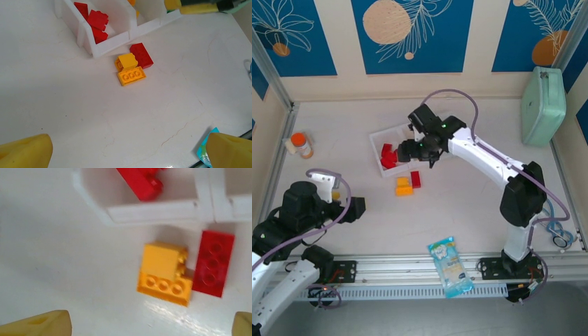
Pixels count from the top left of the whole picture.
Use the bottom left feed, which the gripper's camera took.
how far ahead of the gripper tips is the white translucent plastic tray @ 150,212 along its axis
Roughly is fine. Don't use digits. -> Fourteen centimetres
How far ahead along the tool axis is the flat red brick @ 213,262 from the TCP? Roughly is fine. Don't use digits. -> Twelve centimetres
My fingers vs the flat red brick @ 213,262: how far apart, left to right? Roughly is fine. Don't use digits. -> Right: six centimetres
